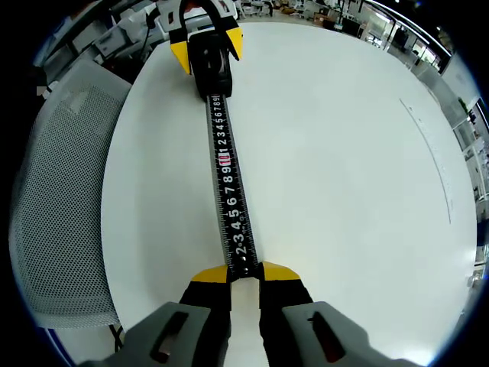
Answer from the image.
Question: Can I get the width of the tape measure? I need it in centimetres. Digits only.
Answer: 2.2

Question: Work out how far the tape measure is from the camera's viewpoint. I need it in centimetres. Digits only.
Answer: 12.1

